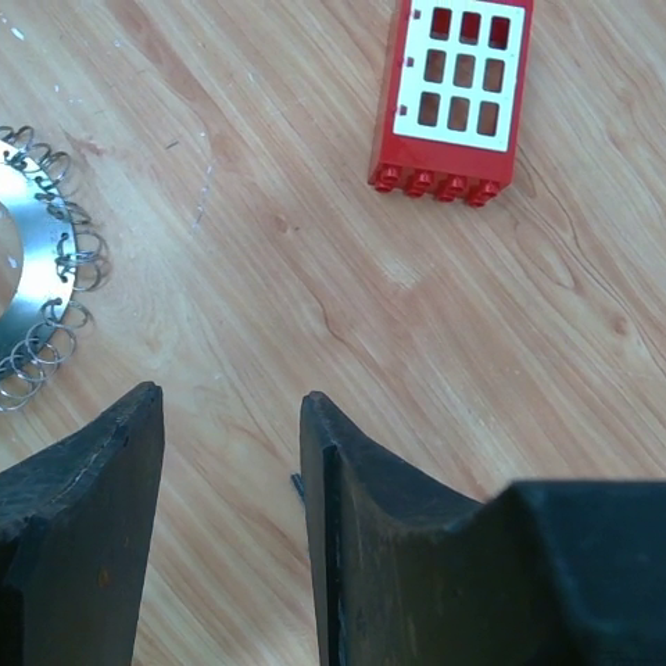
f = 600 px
the red block at (457, 52) distance (gripper tips) (m): 0.226
